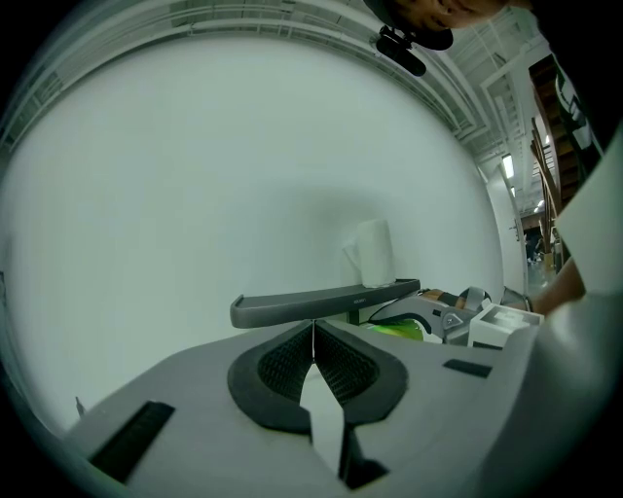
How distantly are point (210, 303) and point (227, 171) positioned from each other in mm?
239

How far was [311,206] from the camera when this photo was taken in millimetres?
282

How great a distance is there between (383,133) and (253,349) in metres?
0.66

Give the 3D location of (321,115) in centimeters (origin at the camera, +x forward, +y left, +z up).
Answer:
(34.1, -2.7, 38.7)

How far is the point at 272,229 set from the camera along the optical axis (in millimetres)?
250

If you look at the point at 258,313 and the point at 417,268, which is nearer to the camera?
the point at 258,313

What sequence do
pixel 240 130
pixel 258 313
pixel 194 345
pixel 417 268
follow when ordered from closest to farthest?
pixel 258 313
pixel 194 345
pixel 240 130
pixel 417 268

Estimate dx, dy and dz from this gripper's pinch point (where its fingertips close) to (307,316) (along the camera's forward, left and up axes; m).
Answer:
(0.040, 0.014, -0.021)

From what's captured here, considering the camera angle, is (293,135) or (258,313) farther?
(293,135)

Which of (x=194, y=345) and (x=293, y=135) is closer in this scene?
(x=194, y=345)

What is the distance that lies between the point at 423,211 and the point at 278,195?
18.29 inches

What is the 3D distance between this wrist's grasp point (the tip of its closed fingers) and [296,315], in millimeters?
48

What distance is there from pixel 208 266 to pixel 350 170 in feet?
1.19

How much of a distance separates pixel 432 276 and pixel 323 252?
388 mm

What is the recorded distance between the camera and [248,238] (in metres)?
0.23

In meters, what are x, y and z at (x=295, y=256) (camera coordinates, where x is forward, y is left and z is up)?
(0.256, 0.030, -0.015)

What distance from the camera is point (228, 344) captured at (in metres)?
0.07

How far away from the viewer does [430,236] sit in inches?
16.18

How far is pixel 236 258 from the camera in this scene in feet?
0.73

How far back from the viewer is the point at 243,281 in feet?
0.73

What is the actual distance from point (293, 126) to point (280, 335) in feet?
1.37

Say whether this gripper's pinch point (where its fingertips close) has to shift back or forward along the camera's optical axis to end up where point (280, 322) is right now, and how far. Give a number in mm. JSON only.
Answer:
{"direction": "forward", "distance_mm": 30}

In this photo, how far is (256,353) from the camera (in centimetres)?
6.1

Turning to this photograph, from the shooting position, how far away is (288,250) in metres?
0.25

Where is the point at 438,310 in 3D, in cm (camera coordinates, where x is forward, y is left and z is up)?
(13.0, -14.4, -7.2)

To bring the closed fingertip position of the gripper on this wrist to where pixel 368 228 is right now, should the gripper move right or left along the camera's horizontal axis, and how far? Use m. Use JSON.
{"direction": "right", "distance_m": 0.086}

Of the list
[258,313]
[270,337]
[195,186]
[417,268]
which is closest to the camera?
[270,337]
